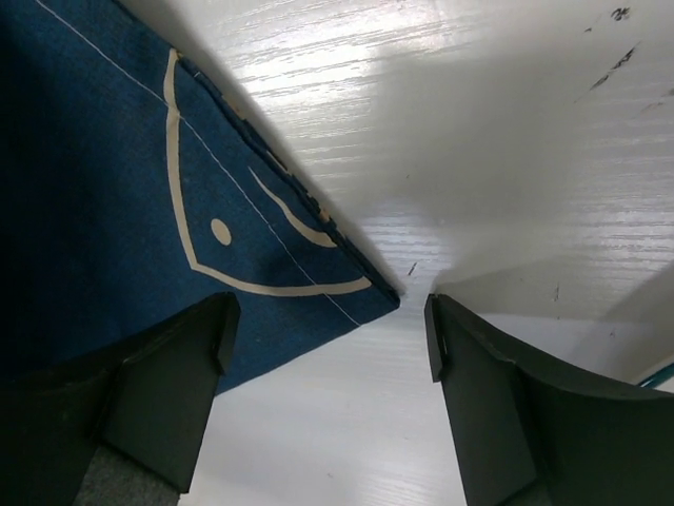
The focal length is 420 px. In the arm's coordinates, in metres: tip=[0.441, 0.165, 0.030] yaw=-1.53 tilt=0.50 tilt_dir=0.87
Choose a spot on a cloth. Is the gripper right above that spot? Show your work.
Cloth: at (145, 202)
Going straight down, the gripper lands at: (339, 289)
Gap right in the picture ~ -0.083 m
Gap up in the picture ~ 0.023 m
Picture right, in the arm's axes = (cos(yaw), sin(yaw)) = (cos(-1.53), sin(-1.53)) = (0.041, -0.999)
Picture up, in the arm's axes = (-sin(yaw), cos(yaw)) = (0.999, 0.041)
Move = gap right * picture right + gap up * picture up = -0.083 * (0.041, -0.999) + 0.023 * (0.999, 0.041) = (0.020, 0.084) m
Goal = tip + move = (0.441, 0.165) + (0.020, 0.084) = (0.461, 0.249) m
Length of the move = sqrt(0.020**2 + 0.084**2) = 0.086 m
Lined up (within 0.02 m)? 0.086 >= 0.02, so no
